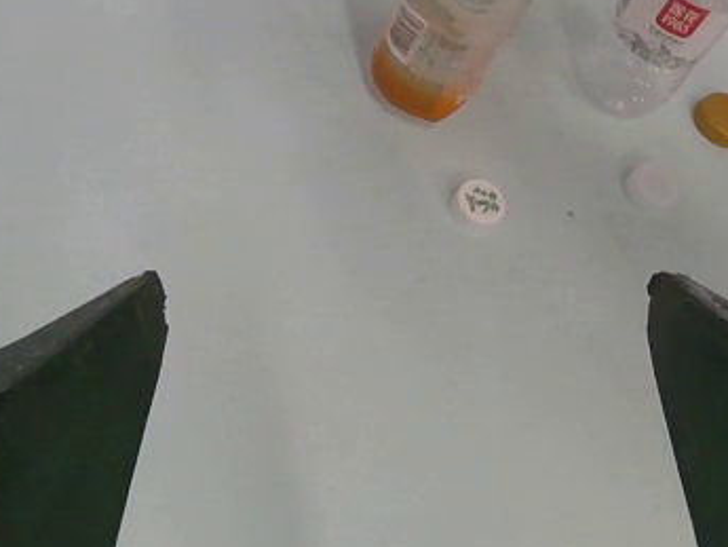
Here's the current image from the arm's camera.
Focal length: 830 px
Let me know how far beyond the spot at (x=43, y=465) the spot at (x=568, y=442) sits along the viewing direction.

approx. 12.6 inches

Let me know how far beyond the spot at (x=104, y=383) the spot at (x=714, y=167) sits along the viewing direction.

approx. 16.1 inches

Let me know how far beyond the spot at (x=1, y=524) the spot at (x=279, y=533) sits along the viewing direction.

approx. 11.0 inches

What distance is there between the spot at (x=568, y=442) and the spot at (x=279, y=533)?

approx. 6.0 inches

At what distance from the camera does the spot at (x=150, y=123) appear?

approx. 17.4 inches

